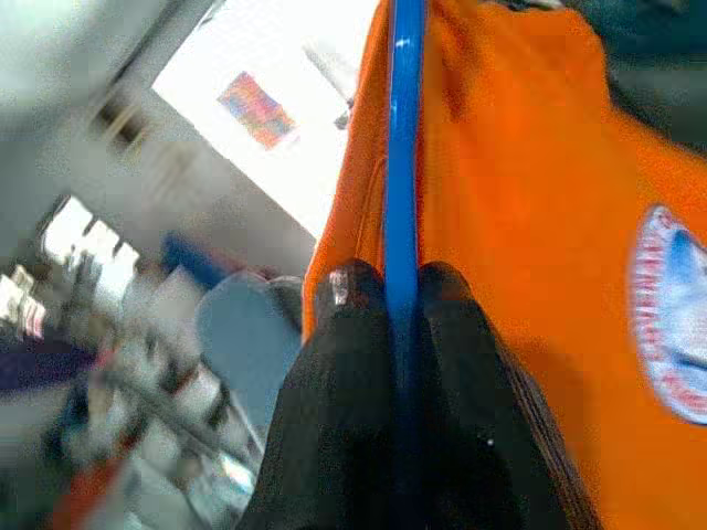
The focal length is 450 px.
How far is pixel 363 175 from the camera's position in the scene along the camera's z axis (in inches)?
4.43

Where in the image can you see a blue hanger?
[403, 133]

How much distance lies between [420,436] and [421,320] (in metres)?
0.019

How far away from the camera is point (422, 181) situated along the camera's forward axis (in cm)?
11.8

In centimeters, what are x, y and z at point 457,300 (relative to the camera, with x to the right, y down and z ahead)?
(1.8, 0.7, 7.9)

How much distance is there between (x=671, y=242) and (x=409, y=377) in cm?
15.1

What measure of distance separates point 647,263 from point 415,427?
142mm

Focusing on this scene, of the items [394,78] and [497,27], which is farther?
[497,27]

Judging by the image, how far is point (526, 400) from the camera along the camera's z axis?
0.062 meters

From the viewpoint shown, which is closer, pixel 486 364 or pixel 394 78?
pixel 486 364

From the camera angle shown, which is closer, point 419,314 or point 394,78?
point 419,314

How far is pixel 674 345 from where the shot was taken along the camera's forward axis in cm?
16.4

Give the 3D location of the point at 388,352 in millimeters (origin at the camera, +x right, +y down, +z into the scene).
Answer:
(5, 14, 70)

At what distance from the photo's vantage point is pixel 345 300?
79 millimetres

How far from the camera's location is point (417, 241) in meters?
0.098

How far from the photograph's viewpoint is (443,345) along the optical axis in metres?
0.068

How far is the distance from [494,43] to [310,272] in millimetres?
102

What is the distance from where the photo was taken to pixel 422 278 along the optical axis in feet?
0.298
